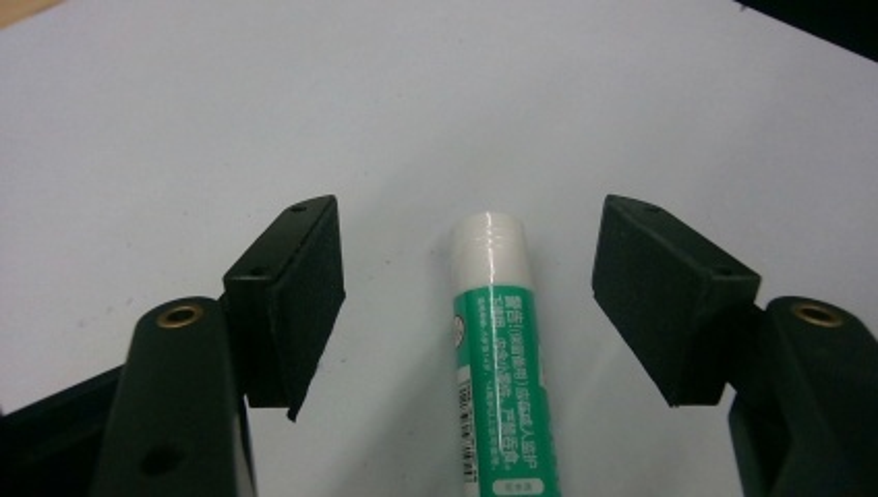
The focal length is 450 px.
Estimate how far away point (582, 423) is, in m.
0.139
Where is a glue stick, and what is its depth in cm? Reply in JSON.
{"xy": [495, 373], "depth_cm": 12.3}
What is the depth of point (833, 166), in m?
0.191
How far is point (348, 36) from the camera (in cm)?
22.3
